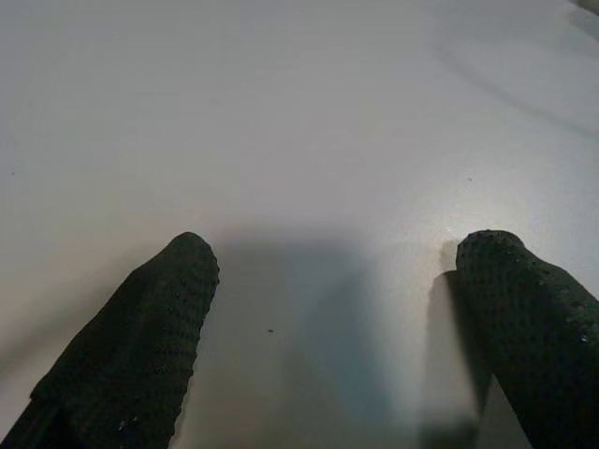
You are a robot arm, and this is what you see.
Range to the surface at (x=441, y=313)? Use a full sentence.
In camera coordinates, the surface at (x=441, y=313) has a depth of 9.7 centimetres.
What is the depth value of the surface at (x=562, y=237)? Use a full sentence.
Measured from the camera, the surface at (x=562, y=237) is 11.1 centimetres away.
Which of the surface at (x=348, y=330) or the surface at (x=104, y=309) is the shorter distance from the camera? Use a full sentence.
Between the surface at (x=348, y=330) and the surface at (x=104, y=309), the one that comes first in depth is the surface at (x=104, y=309).
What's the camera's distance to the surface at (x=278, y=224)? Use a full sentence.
The picture puts the surface at (x=278, y=224) at a depth of 11.2 centimetres.
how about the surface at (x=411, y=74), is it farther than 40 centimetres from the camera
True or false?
False.
